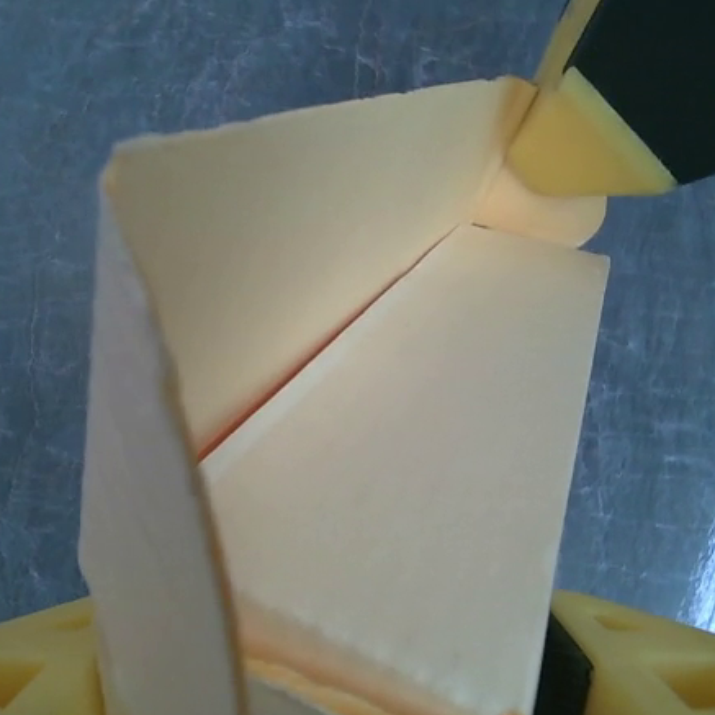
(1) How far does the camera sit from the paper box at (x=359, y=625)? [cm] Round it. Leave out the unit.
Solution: 7
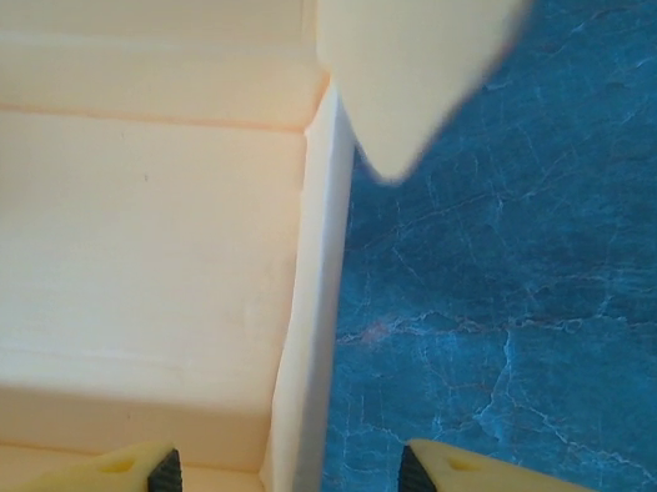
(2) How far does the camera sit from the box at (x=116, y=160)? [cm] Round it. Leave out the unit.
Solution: 14
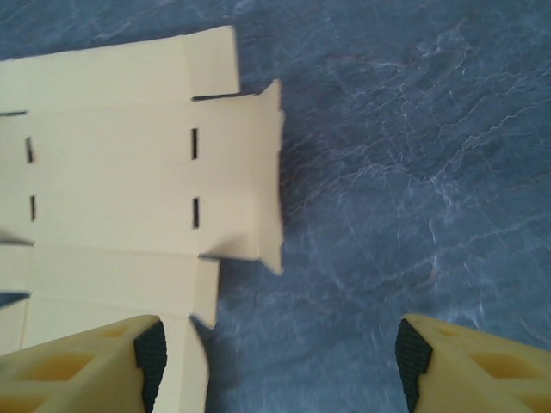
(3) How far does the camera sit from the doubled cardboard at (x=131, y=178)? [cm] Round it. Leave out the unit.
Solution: 24
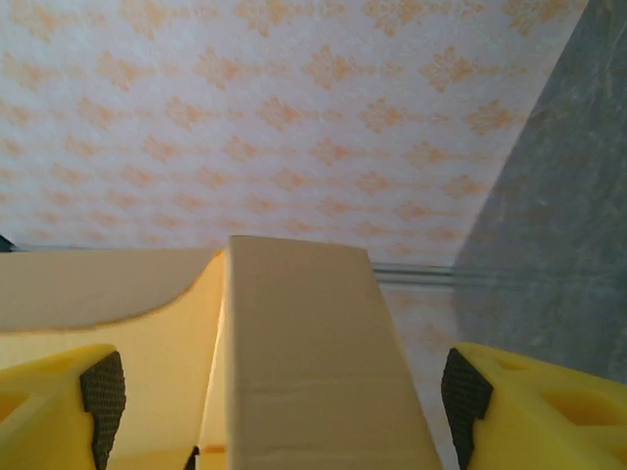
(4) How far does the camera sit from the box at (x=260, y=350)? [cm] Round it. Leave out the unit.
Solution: 9
